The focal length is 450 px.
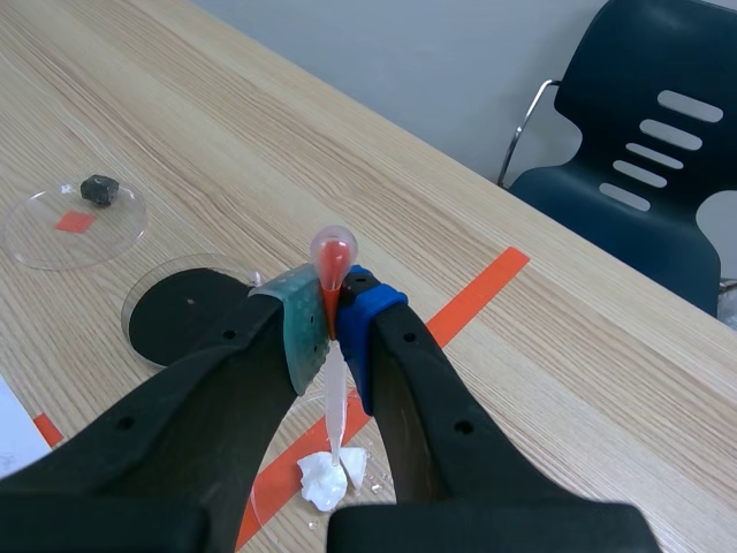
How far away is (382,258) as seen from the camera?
1.126ft

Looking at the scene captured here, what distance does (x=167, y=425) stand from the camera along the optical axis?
0.06m

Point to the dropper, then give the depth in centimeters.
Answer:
(334, 398), 14.9 centimeters

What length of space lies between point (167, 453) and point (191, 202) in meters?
0.32

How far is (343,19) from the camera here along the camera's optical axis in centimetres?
91.2

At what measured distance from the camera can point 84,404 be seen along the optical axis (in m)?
0.24

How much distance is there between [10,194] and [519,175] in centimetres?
88.5

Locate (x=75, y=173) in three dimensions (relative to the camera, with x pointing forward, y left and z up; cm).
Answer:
(35.5, 23.9, 8.0)

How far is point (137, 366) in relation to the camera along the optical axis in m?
0.26

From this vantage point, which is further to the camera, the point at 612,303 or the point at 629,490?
the point at 612,303

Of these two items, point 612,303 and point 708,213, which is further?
point 708,213

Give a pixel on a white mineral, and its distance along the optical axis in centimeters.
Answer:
(325, 475), 22.1 centimeters

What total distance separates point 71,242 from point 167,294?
0.09 metres

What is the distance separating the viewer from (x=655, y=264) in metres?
0.84

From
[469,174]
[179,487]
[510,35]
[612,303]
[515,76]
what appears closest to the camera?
[179,487]

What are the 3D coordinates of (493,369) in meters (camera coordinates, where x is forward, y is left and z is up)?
(0.294, -0.077, -0.062)

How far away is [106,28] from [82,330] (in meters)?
0.43

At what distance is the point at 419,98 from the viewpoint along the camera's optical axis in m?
1.02

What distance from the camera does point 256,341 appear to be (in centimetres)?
8.7
